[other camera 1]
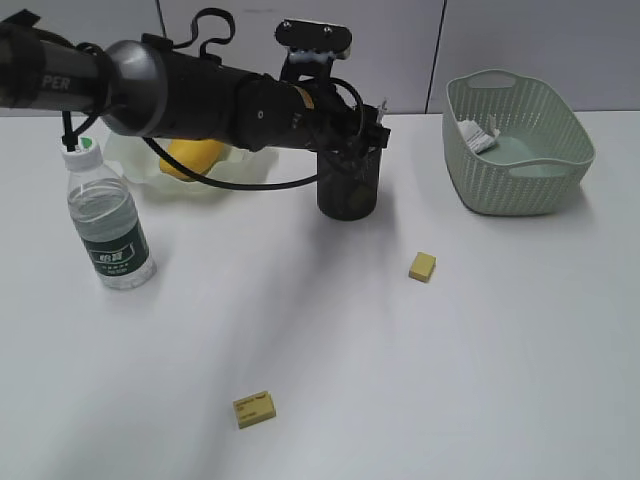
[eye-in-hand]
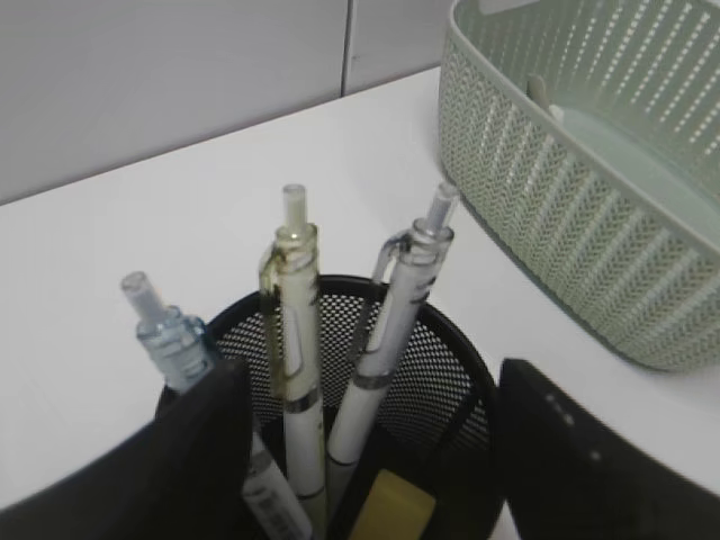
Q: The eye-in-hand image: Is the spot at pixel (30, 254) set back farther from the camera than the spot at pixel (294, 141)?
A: No.
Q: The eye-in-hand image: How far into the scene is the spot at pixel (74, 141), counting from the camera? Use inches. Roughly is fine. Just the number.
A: 11
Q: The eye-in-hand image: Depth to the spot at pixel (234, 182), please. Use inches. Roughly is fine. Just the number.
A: 12
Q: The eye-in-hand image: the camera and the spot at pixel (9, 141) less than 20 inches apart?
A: Yes.
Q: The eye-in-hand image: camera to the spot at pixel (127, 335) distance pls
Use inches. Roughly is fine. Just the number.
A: 10
